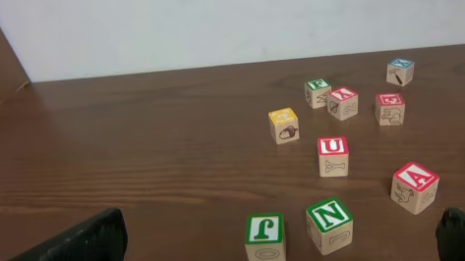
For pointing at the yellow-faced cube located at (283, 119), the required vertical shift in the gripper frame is down.
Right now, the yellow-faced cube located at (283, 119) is 29 cm from the gripper tips.
